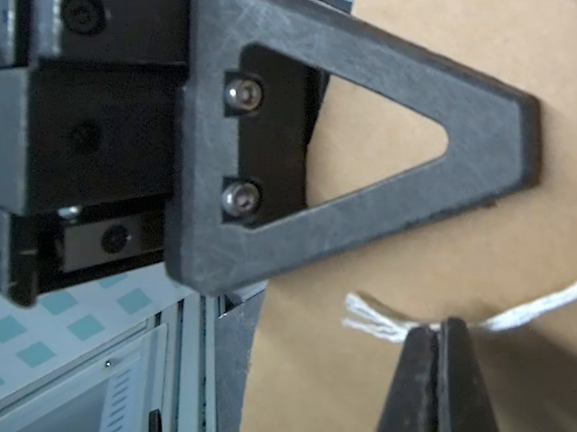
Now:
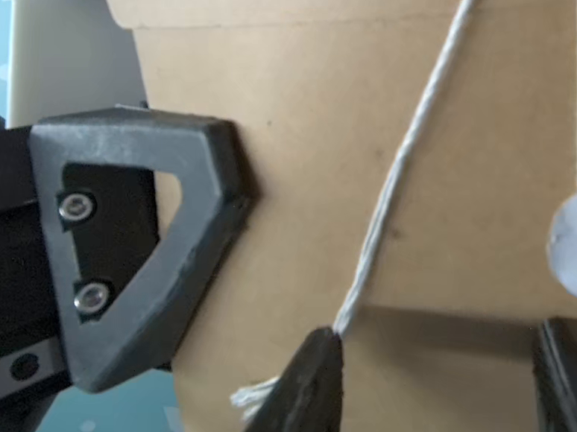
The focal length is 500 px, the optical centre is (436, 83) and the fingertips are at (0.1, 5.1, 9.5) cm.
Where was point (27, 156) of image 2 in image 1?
[187, 10]
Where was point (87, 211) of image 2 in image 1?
[255, 102]
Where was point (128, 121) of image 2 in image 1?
[371, 35]
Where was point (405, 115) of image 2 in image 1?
out of view
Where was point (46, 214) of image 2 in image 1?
[200, 85]
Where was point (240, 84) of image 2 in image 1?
[572, 69]
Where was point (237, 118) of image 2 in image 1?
[547, 99]
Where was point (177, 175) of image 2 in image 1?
[445, 126]
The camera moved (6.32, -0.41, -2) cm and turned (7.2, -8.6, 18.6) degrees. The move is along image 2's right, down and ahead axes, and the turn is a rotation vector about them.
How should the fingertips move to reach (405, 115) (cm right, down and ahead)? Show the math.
Match in image 1: out of view, so can't triangulate
Depth by eye ≈ 7.7 cm
Right of the camera = (x - centre x) × depth / focal length = (405 - 436) × 7.7 / 500 = -0.5 cm
Down from the camera = (y - centre y) × depth / focal length = (115 - 83) × 7.7 / 500 = 0.5 cm
Offset = (right, down, depth) - fingertips = (-0.5, 0.5, 7.7) - (0.1, 5.1, 9.5) = (-0.6, -4.6, -1.8) cm
Would closing now pinch that exact spot? no
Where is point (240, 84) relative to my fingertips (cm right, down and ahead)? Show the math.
Match in image 1: (572, 69)
Lens distortion: small
With the camera's turn undone = (572, 69) rotated by (-7.2, 8.6, -18.6) degrees = (653, 74)
Parallax in x = 653 - 240 = 413 px
Pixels from centre = 653 - 436 = 217 px
Depth = (focal length × move right - pixels from centre × move ahead) / parallax = (500 × 6.32 - 217 × (-2)) / 413 = (3160 - (-434)) / 413 = 3594 / 413 = 8.7 cm
Right of the camera = (x - centre x) × depth / focal length = (240 - 436) × 8.7 / 500 = -3.4 cm
Down from the camera = (y - centre y) × depth / focal length = (84 - 83) × 8.7 / 500 = 0.0 cm
Offset = (right, down, depth) - fingertips = (-3.4, 0.0, 8.7) - (0.1, 5.1, 9.5) = (-3.5, -5.1, -0.8) cm
Would closing now pinch that exact spot? no
